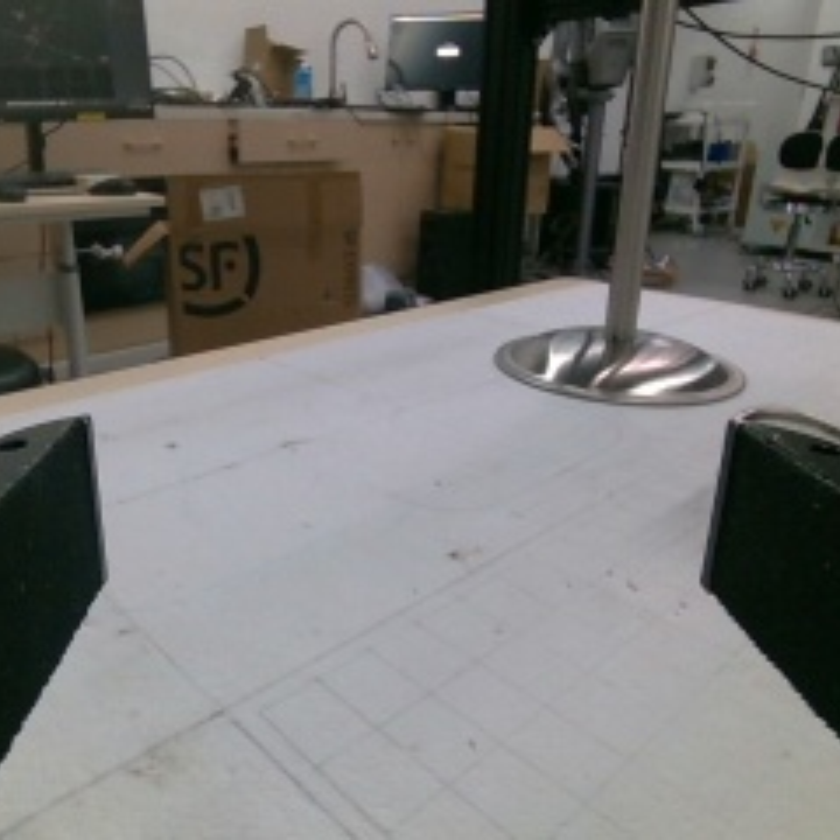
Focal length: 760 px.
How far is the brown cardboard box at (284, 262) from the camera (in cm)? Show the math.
Actual size: about 49.7 cm
Opposite edges: (169, 262), (358, 262)
Size in the image = 358 - 169 = 189 px
Distance = focal length * actual size / size in the image = 760 * 49.7 / 189 = 199.9 cm
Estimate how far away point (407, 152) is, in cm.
324.1
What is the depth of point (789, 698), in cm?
19.8
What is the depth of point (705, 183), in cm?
464.6
